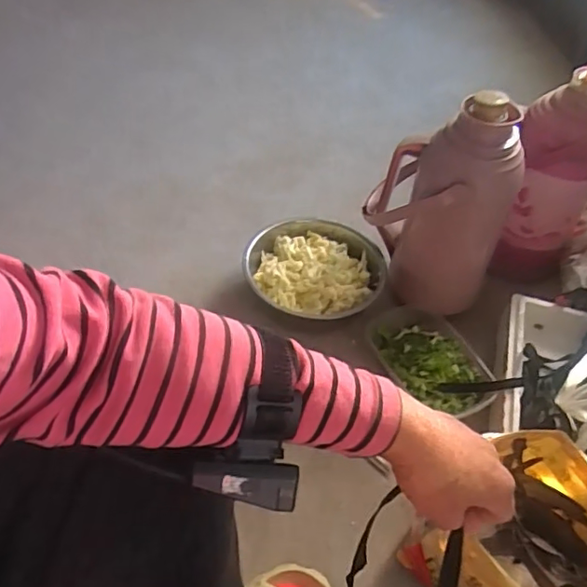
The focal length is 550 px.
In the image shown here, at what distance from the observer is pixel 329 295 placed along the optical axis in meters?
0.911

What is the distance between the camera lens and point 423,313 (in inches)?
37.83

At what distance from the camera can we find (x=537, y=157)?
0.863 meters

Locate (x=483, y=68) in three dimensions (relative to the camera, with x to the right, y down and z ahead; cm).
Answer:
(48.8, -58.2, 143.5)

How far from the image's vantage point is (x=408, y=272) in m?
0.888

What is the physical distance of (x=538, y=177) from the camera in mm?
909

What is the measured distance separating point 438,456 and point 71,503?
0.799ft

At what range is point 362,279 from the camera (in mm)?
964

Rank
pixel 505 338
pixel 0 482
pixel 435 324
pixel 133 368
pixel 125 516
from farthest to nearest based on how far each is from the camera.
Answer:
1. pixel 435 324
2. pixel 505 338
3. pixel 125 516
4. pixel 0 482
5. pixel 133 368

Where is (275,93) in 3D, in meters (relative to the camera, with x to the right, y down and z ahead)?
(-0.045, -0.489, 1.330)

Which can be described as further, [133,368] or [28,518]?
[28,518]

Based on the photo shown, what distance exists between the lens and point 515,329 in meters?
0.873

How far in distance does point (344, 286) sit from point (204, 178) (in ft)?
1.485

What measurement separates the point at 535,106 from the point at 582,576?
67.5cm

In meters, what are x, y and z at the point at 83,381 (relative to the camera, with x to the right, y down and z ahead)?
(-0.116, 0.048, 0.298)

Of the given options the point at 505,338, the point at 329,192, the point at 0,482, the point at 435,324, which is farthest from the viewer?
the point at 329,192

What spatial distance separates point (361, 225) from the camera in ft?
3.806

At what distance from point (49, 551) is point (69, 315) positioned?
0.561 ft

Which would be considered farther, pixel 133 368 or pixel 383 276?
pixel 383 276

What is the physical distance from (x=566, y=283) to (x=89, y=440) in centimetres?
87.1

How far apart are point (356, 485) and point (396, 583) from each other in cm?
12.4

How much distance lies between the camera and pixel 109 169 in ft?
3.806

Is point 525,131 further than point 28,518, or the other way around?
point 525,131
